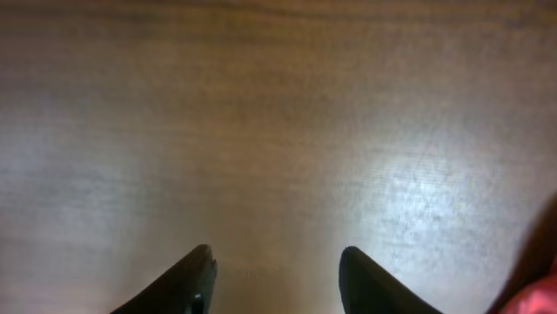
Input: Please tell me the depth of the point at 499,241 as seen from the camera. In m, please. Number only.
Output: 0.194
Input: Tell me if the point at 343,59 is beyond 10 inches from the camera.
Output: No
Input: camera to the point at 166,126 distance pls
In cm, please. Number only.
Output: 18.2
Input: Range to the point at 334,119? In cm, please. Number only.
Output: 16.9
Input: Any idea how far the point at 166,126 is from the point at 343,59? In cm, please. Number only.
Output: 11.6
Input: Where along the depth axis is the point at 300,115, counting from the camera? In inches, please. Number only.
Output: 6.7
